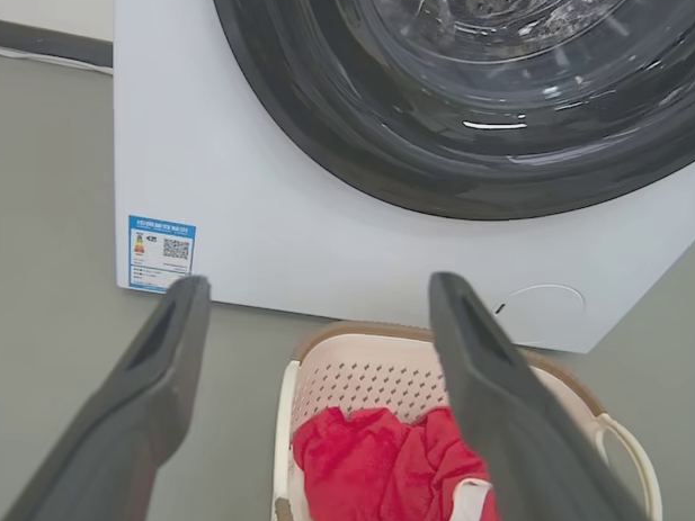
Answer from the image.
Question: Tell me the coordinates of the blue-bordered label in the camera's frame of reference, where the axes are x right, y down, z forward, in inches.
Answer: -7.9, -0.5, 26.4

Question: Taking the camera as the origin, where is the washer? Express it as x, y, z in inches along x right, y down, z forward.
Answer: 5.9, -8.1, 20.5

